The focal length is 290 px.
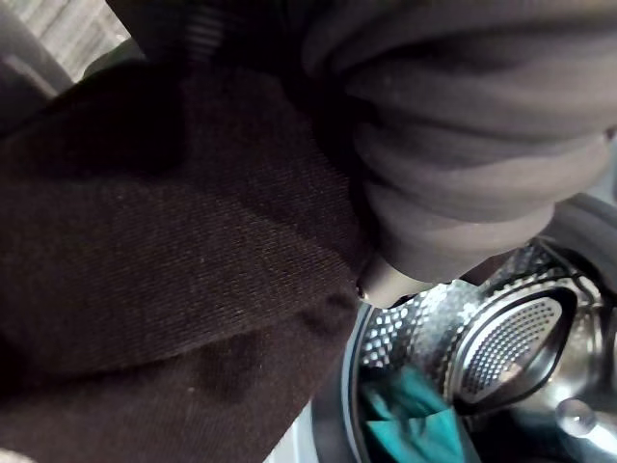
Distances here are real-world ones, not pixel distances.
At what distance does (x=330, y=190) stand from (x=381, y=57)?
2.8cm

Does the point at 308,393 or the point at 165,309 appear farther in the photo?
the point at 308,393

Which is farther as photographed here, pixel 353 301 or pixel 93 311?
pixel 353 301

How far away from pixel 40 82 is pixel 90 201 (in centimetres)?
8.7

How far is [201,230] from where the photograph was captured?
65mm

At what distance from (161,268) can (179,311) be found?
0.034ft

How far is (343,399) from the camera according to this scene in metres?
0.33

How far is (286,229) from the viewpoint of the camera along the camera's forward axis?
6.6 cm

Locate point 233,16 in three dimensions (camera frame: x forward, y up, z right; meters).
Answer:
(0.068, 0.053, -0.020)

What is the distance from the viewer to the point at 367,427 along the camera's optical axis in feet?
1.11

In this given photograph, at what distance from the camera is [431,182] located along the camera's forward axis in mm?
61

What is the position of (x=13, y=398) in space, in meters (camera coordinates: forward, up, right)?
(0.056, -0.031, -0.060)

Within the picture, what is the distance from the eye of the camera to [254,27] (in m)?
0.07

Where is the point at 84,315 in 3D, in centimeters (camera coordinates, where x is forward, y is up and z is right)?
(6.0, -1.5, -4.8)

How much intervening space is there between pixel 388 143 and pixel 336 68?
0.76 inches

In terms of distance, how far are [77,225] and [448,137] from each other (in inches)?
3.11

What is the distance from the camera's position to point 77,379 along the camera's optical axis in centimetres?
5.9

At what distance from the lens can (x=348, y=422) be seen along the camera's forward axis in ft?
1.05

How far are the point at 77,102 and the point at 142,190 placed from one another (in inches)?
1.05

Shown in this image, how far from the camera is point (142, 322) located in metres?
0.06
